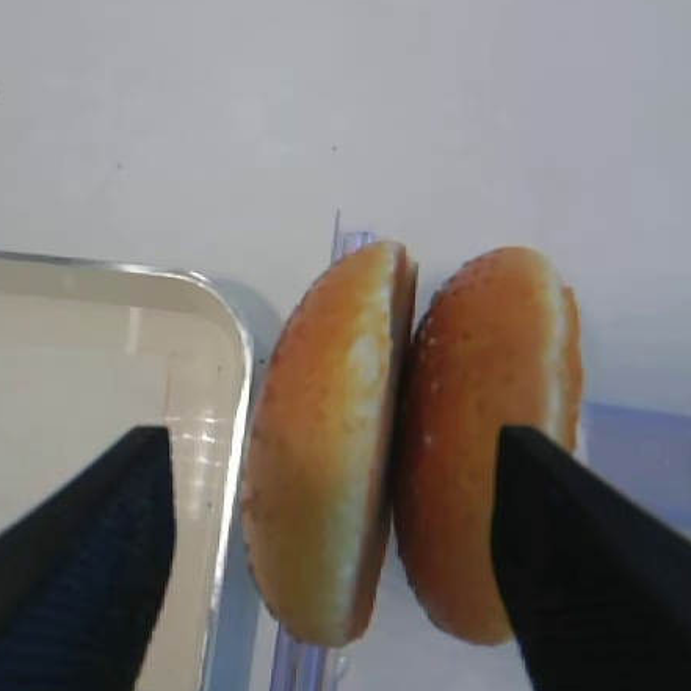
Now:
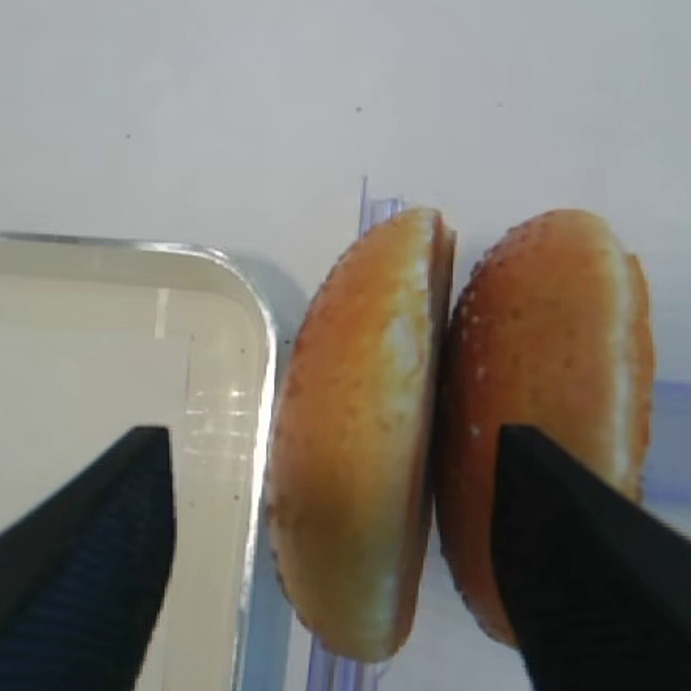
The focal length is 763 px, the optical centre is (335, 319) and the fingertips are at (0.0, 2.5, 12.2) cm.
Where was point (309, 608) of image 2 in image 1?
[276, 596]
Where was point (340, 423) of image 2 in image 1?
[309, 426]
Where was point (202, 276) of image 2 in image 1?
[184, 298]
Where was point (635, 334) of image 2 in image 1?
[567, 356]
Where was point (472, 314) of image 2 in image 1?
[429, 336]
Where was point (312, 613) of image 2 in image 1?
[279, 600]
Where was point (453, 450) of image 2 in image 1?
[409, 457]
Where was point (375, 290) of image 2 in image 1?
[343, 311]
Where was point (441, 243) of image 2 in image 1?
[404, 273]
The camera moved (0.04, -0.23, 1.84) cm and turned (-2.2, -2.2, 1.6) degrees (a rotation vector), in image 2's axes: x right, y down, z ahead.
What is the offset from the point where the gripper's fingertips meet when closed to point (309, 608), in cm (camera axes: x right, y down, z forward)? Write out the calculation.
Same point in image 1: (276, 596)
Lens distortion: small
With the camera's turn undone = (276, 596) rotated by (2.2, 2.2, -1.6) degrees = (313, 564)
Disparity in y = 564 - 608 = -44 px
Pixels from centre = 564 - 319 = 245 px
Depth = (focal length * move down - pixels from centre * move ahead) / disparity = (763 * (-0.23) - 245 * 1.84) / (-44) = (-175.49 - 450.8) / (-44) = -626.29 / (-44) = 14.2 cm
Right of the camera = (x - centre x) * depth / focal length = (309 - 335) * 14.2 / 763 = -0.5 cm
Down from the camera = (y - centre y) * depth / focal length = (608 - 319) * 14.2 / 763 = 5.4 cm
Offset = (right, down, depth) - fingertips = (-0.5, 5.4, 14.2) - (0.0, 2.5, 12.2) = (-0.5, 2.9, 2.0) cm
Between the fingers? no
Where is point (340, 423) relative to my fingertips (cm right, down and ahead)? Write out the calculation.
Same point in image 1: (309, 426)
Lens distortion: small
With the camera's turn undone = (309, 426) rotated by (2.2, 2.2, -1.6) degrees = (341, 396)
Disparity in y = 396 - 423 = -27 px
Pixels from centre = 396 - 319 = 77 px
Depth = (focal length * move down - pixels from centre * move ahead) / disparity = (763 * (-0.23) - 77 * 1.84) / (-27) = (-175.49 - 141.68) / (-27) = -317.17 / (-27) = 11.7 cm
Right of the camera = (x - centre x) * depth / focal length = (340 - 335) * 11.7 / 763 = 0.1 cm
Down from the camera = (y - centre y) * depth / focal length = (423 - 319) * 11.7 / 763 = 1.6 cm
Offset = (right, down, depth) - fingertips = (0.1, 1.6, 11.7) - (0.0, 2.5, 12.2) = (0.1, -0.9, -0.5) cm
Between the fingers? maybe
